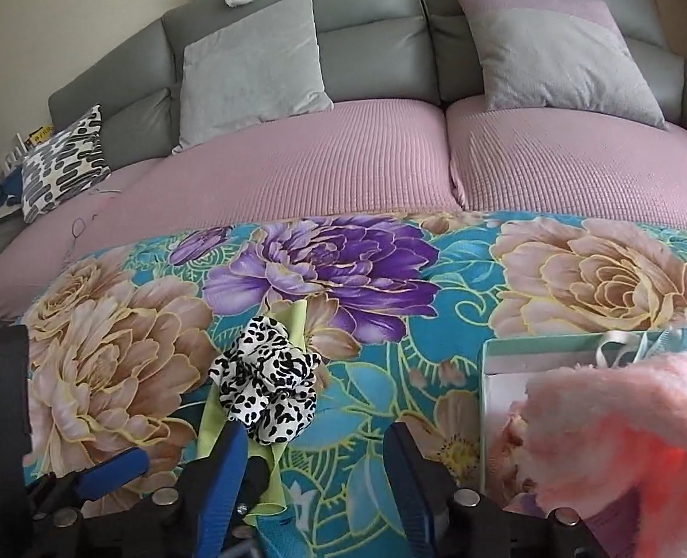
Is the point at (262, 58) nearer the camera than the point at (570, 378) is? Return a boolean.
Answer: false
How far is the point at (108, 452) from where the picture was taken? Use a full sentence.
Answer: The point at (108, 452) lies at roughly 19.1 cm from the camera.
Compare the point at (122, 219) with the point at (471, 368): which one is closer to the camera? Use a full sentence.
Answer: Measured from the camera, the closer of the point at (122, 219) and the point at (471, 368) is the point at (471, 368).
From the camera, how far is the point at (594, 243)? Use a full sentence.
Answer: The depth of the point at (594, 243) is 25.0 cm.
